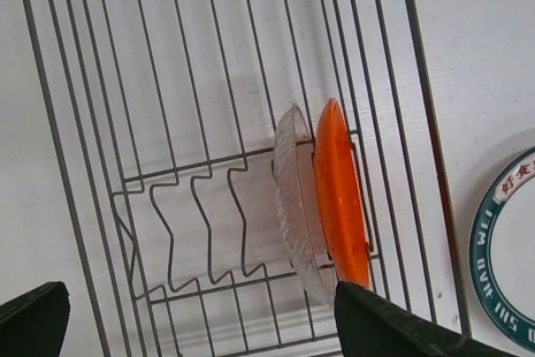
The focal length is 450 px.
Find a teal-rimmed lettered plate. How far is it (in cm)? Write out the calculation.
Pixel: (525, 236)
Edge pixels: (524, 152), (524, 347)
Size in pixels = 347 − 152 = 195 px
Actual size ≈ 17.1 cm
Depth = focal length × actual size / size in pixels = 450 × 17.1 / 195 = 39.5 cm
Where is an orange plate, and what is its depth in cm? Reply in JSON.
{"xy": [335, 179], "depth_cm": 28.4}
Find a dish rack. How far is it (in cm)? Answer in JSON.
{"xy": [174, 62], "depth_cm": 40.2}
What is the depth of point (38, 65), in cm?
40.3
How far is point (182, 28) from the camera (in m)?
0.400
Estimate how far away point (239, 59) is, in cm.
40.1
